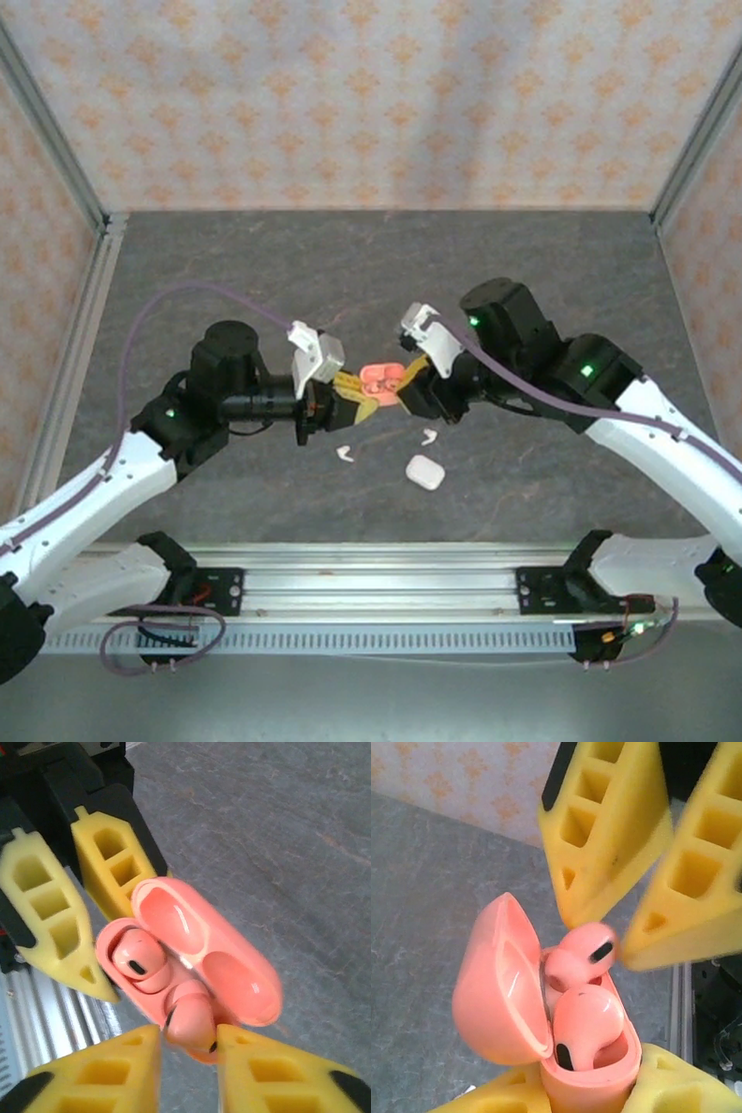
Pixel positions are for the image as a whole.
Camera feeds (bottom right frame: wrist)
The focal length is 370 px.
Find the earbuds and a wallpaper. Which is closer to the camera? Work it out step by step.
Earbuds: at (586, 1026), depth ≈ 7.3 cm
Wallpaper: at (427, 759), depth ≈ 69.8 cm
Compare the depths: 7.3 < 69.8
Closer to the camera: earbuds
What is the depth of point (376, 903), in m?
0.488
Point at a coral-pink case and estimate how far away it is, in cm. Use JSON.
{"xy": [502, 993], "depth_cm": 6.1}
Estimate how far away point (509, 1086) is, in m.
0.074
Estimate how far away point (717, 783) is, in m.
0.086
